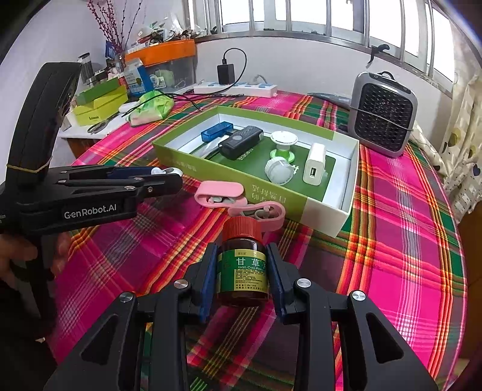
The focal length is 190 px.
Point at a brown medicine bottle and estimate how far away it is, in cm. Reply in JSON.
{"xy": [241, 281], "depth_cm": 9.3}
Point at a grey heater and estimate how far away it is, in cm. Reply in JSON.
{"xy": [384, 106], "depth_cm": 19.4}
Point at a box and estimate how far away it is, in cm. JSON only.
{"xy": [327, 215], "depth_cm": 14.0}
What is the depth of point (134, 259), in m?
0.15
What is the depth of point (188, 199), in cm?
19.6
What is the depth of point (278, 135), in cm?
21.5
